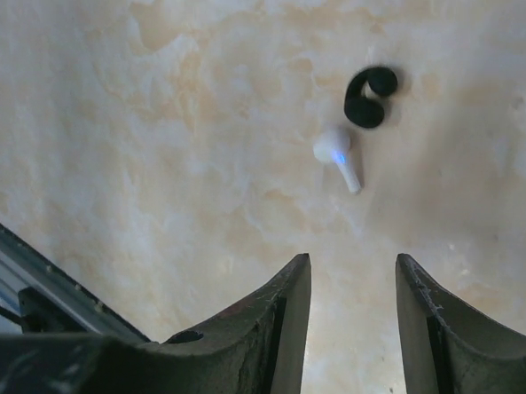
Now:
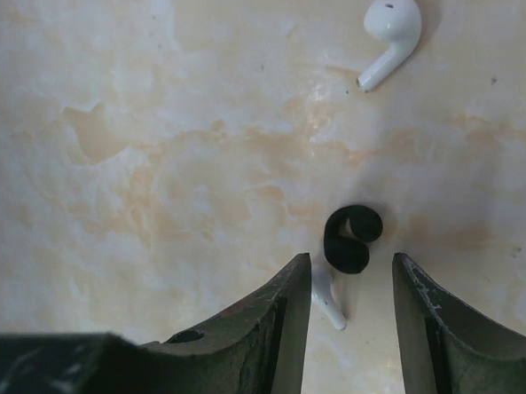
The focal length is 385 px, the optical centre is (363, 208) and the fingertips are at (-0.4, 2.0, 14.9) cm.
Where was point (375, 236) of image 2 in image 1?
[391, 91]
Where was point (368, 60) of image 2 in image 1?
out of view
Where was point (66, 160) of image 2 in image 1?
[128, 53]
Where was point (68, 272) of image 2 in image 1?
[122, 162]
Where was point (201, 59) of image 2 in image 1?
out of view
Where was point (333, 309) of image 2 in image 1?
[349, 171]
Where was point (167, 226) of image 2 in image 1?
[209, 107]
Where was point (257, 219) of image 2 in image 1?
[288, 93]
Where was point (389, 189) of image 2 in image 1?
[406, 50]
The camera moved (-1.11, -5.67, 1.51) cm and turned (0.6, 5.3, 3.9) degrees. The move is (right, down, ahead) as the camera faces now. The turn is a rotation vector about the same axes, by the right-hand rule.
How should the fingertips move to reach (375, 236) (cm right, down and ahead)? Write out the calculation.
In image 1: (391, 91)
Lens distortion: small
Corrected for the turn = (391, 91) rotated by (-0.6, -5.3, -3.9) degrees = (347, 95)
Parallax in y = 95 − 236 = -141 px
Pixels from centre = 95 − 208 = -113 px
Depth = (focal length × move down − pixels from centre × move ahead) ÷ parallax = (385 × (-5.67) − (-113) × 1.51) ÷ (-141) = (-2182.95 − (-170.63)) ÷ (-141) = -2012.32 ÷ (-141) = 14.3 cm
Right of the camera = (x − centre x) × depth ÷ focal length = (375 − 363) × 14.3 ÷ 385 = 0.4 cm
Down from the camera = (y − centre y) × depth ÷ focal length = (236 − 208) × 14.3 ÷ 385 = 1.0 cm
Offset = (right, down, depth) − fingertips = (0.4, 1.0, 14.3) − (-0.4, 2.0, 14.9) = (0.8, -1.0, -0.6) cm
Between the fingers? maybe
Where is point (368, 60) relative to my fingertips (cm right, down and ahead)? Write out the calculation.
In image 1: out of view, so can't triangulate
Depth by eye ≈ 13.3 cm
Right of the camera = (x − centre x) × depth ÷ focal length = (368 − 363) × 13.3 ÷ 385 = 0.2 cm
Down from the camera = (y − centre y) × depth ÷ focal length = (60 − 208) × 13.3 ÷ 385 = -5.1 cm
Offset = (right, down, depth) − fingertips = (0.2, -5.1, 13.3) − (-0.4, 2.0, 14.9) = (0.6, -7.1, -1.6) cm
Between the fingers? no
